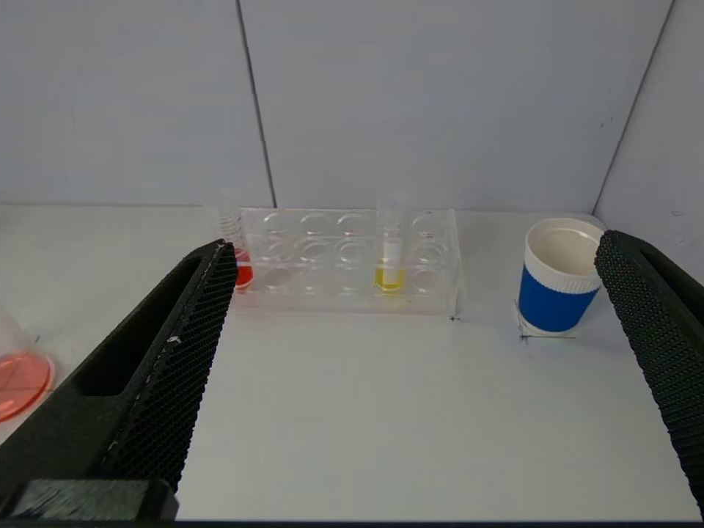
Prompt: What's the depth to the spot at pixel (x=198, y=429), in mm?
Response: Maybe 391 millimetres.

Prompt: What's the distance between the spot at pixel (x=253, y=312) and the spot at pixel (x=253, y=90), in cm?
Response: approx 23.1 centimetres

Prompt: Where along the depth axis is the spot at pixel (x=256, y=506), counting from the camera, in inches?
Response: Looks like 13.6 inches.

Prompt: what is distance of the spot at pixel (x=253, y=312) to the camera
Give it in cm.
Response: It's about 48.0 centimetres away.

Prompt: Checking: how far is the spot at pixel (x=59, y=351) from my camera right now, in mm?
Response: Roughly 455 millimetres.

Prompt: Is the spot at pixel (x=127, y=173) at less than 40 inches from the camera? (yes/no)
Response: yes

